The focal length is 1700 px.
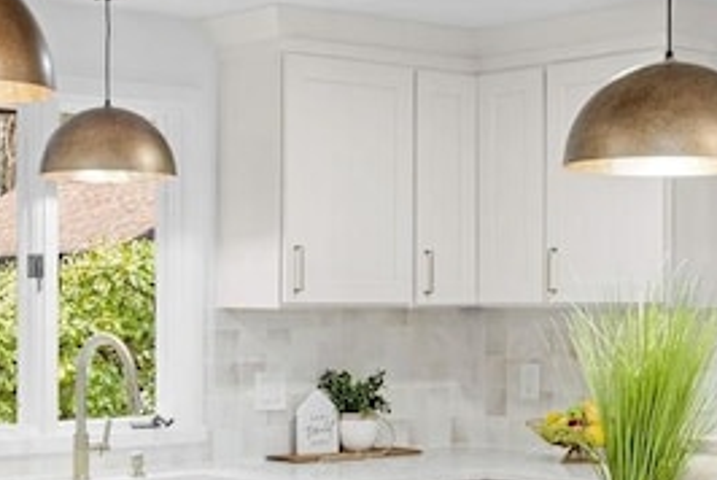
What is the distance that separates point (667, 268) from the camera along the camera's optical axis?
547cm

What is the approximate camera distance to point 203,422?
5618 millimetres

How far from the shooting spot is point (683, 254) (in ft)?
18.2

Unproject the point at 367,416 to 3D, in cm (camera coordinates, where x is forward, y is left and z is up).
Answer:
(596, -3, -62)

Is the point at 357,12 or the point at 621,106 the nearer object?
the point at 621,106

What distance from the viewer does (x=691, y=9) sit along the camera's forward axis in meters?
5.46

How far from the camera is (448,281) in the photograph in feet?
19.4

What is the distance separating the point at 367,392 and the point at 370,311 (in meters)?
0.31

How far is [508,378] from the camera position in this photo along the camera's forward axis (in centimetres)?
633

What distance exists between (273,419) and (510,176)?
116 cm

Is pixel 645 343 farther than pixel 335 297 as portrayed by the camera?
No

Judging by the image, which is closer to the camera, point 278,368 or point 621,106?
point 621,106

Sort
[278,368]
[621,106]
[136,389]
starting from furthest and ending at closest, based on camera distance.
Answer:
[278,368] → [136,389] → [621,106]

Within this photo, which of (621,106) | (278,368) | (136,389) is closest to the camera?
(621,106)

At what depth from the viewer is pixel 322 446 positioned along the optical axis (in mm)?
5790

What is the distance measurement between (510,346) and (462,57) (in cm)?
111

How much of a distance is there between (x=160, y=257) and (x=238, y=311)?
1.07 feet

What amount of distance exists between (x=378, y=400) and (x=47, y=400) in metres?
1.29

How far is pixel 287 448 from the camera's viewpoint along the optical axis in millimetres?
5812

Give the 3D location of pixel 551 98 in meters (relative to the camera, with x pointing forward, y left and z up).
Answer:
(5.77, -0.64, 0.47)

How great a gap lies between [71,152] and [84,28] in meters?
0.87

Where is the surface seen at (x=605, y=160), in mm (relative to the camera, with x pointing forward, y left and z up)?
(3164, -449, 143)

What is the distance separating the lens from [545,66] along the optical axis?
5785mm
